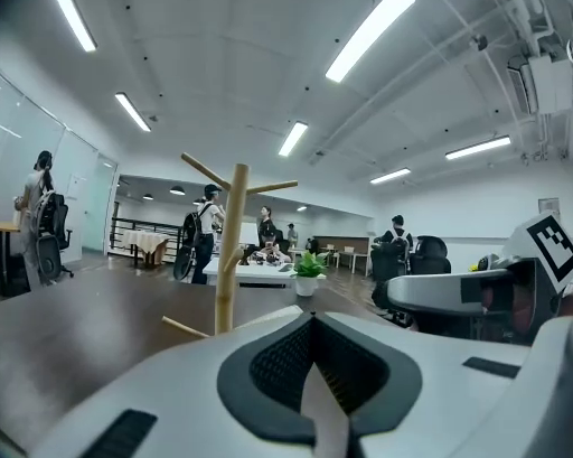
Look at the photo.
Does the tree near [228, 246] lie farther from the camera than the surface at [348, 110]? No.
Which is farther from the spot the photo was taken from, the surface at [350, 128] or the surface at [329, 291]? Ranking the surface at [350, 128] and the surface at [329, 291] by depth, the farther comes out as the surface at [350, 128].
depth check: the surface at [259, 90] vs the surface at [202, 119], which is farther Ranking the surface at [259, 90] and the surface at [202, 119] by depth, the farther comes out as the surface at [202, 119].
